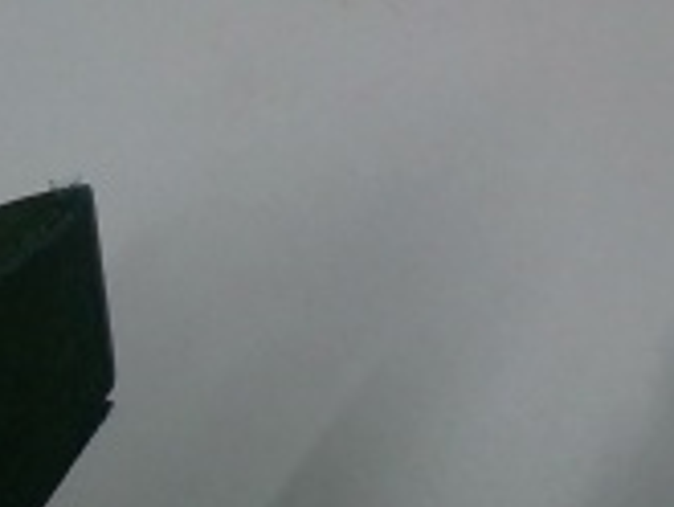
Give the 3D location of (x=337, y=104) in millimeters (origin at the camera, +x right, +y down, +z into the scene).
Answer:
(0, -29, 172)

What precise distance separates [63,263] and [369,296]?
7.8cm

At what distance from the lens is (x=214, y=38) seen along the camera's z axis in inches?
7.15

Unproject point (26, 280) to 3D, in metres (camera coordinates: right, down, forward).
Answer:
(-0.024, 0.002, 0.074)

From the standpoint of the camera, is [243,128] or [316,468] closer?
[316,468]

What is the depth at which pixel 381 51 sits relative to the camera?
0.591ft

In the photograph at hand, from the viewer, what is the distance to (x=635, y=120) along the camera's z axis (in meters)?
0.170

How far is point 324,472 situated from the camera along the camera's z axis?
0.442ft

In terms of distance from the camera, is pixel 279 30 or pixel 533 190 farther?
pixel 279 30

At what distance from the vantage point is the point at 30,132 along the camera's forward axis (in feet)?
0.553

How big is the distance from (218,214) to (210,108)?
25mm

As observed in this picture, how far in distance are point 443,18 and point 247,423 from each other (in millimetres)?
96

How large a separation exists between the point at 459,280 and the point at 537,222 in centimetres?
1.9

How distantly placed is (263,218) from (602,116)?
0.229 feet

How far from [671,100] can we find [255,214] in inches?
3.44

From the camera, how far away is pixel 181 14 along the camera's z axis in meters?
0.185

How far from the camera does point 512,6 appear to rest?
18.8 cm

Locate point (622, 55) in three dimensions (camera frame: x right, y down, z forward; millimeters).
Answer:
(61, -42, 180)

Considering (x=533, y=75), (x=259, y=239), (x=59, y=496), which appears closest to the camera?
(x=59, y=496)

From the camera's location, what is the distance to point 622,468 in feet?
0.439

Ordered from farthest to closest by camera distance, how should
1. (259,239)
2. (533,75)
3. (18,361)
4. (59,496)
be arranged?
1. (533,75)
2. (259,239)
3. (59,496)
4. (18,361)

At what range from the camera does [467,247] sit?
0.155m

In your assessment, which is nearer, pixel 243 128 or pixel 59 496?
pixel 59 496
